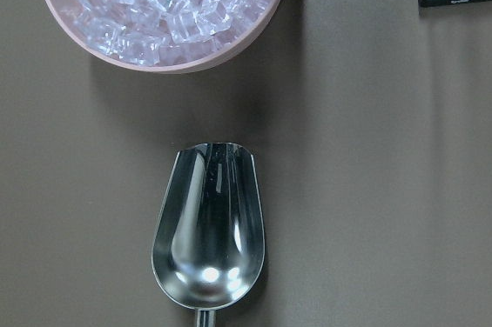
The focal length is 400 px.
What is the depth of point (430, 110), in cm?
36.9
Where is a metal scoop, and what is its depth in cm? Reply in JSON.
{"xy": [210, 243], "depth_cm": 35.8}
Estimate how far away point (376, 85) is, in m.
0.374
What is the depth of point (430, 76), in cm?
37.0
